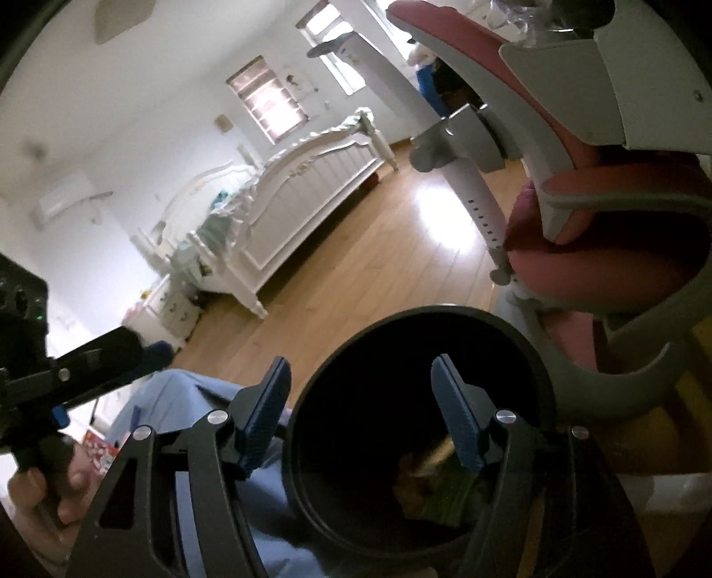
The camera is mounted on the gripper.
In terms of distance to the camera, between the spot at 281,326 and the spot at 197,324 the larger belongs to the spot at 197,324.
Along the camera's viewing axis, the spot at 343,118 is 312 cm out.
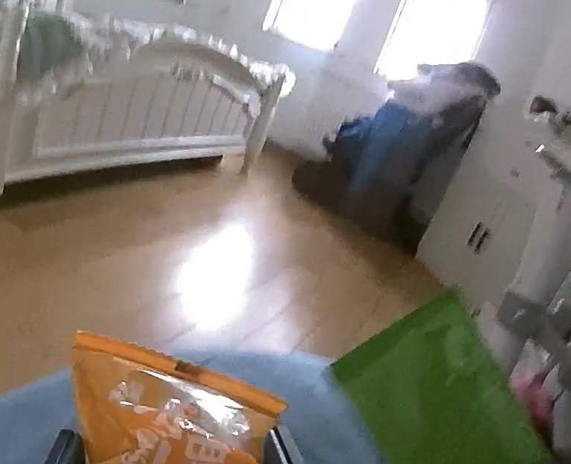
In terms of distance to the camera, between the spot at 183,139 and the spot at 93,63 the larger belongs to the spot at 183,139.
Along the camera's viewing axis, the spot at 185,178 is 231 cm out.
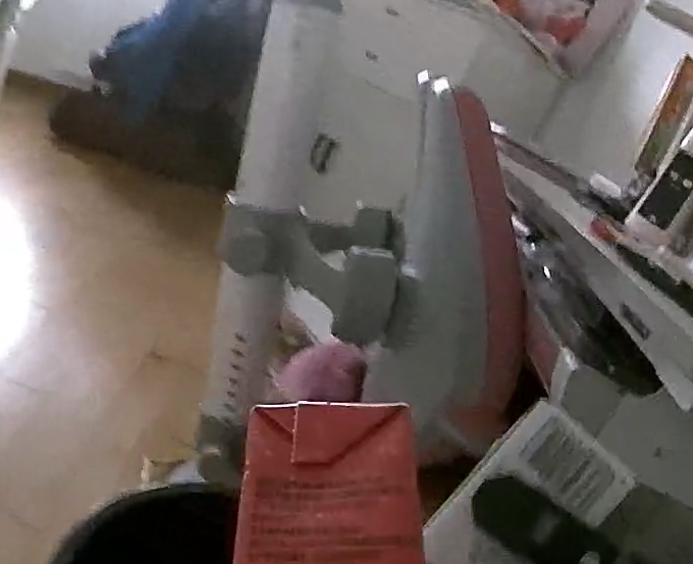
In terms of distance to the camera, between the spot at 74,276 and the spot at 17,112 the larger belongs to the spot at 17,112.
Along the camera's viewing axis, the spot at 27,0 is 213 cm out.
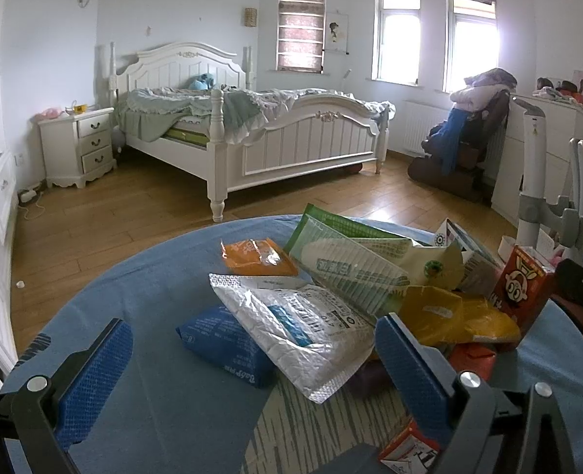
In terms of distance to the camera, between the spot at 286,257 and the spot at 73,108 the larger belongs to the spot at 73,108.
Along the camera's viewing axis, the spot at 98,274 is 108 cm out.
